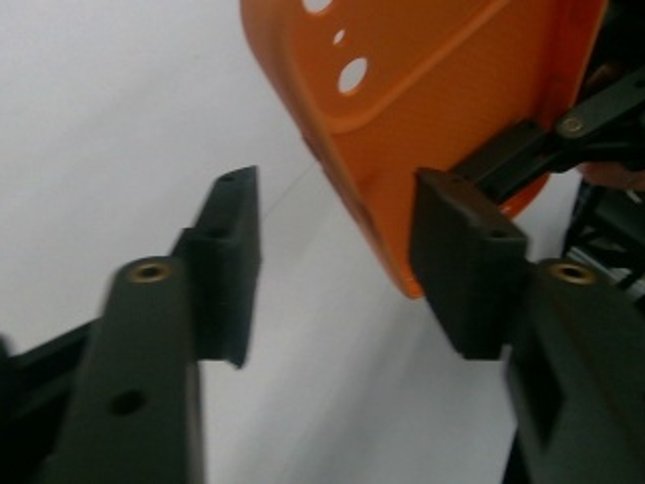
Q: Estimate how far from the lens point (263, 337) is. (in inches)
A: Depth: 9.5 inches.
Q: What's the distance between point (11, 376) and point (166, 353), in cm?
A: The distance is about 2.4 centimeters.
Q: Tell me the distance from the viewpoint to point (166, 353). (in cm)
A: Close to 6.0 centimeters.
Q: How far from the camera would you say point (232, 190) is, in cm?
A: Point (232, 190) sits about 10.4 centimeters away.
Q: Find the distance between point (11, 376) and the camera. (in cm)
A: Estimated at 6.2 centimeters.
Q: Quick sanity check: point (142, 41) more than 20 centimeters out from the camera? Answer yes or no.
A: yes
